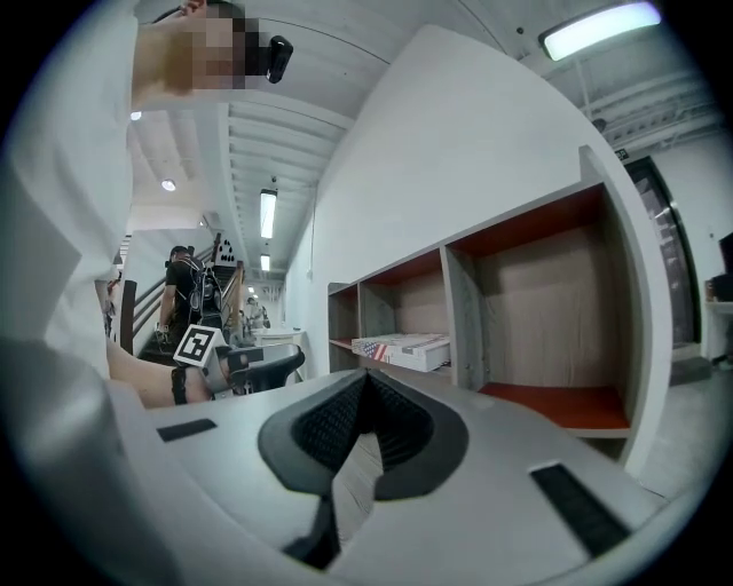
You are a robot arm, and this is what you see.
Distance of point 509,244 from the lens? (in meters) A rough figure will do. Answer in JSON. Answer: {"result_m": 0.27}
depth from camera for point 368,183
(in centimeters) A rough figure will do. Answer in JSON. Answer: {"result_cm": 86}
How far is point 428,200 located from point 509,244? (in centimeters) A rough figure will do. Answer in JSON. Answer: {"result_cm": 31}
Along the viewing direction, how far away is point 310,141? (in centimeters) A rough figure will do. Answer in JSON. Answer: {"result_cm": 141}
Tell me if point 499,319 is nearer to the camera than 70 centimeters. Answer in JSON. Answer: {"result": true}
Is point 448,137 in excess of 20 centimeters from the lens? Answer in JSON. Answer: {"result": true}
